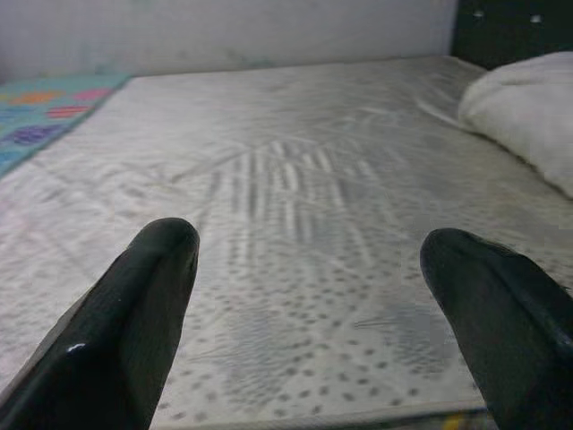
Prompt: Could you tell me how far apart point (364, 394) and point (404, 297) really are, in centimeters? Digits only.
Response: 12

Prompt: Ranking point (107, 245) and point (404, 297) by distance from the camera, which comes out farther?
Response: point (107, 245)

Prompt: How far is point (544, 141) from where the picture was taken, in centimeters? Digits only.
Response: 57

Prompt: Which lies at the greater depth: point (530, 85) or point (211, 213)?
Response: point (530, 85)

